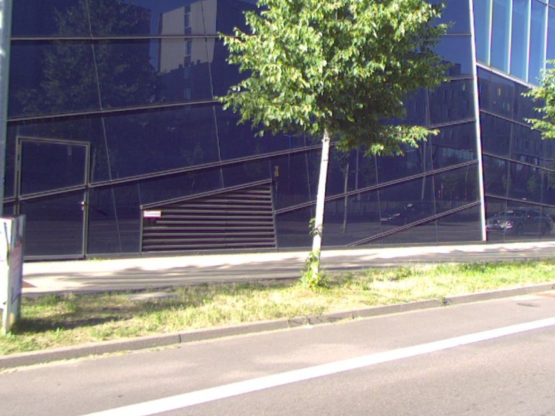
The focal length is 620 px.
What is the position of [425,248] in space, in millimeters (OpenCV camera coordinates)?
(4222, 1088, 17875)

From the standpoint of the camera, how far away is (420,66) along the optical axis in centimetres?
1026

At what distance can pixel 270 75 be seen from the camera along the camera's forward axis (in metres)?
9.56

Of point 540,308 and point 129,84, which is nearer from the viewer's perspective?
point 540,308

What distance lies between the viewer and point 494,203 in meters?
21.8

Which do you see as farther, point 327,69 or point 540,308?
point 540,308

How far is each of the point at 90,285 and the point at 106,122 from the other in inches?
160

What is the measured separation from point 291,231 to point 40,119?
21.8ft

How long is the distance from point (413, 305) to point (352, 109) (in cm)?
326

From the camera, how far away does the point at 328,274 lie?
11475 millimetres

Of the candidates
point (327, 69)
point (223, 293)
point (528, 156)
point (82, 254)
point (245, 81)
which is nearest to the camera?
point (327, 69)

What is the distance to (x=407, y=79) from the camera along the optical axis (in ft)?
34.4

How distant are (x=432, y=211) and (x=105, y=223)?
10.9 meters

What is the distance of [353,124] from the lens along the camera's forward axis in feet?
33.3

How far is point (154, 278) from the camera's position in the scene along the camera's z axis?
1004 centimetres

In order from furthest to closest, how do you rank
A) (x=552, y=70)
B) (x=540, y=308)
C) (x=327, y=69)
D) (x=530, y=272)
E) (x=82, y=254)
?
1. (x=552, y=70)
2. (x=530, y=272)
3. (x=82, y=254)
4. (x=540, y=308)
5. (x=327, y=69)

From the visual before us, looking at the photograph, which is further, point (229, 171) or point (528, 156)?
point (528, 156)

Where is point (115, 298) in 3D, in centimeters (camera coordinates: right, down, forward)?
(-221, 119, 841)

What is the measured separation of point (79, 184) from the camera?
1159 centimetres

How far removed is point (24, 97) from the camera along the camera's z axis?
10.9 m

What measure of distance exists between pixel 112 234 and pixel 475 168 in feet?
43.0

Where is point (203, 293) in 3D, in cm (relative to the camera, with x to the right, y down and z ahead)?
(-106, 117, 890)

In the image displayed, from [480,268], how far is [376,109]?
493 cm
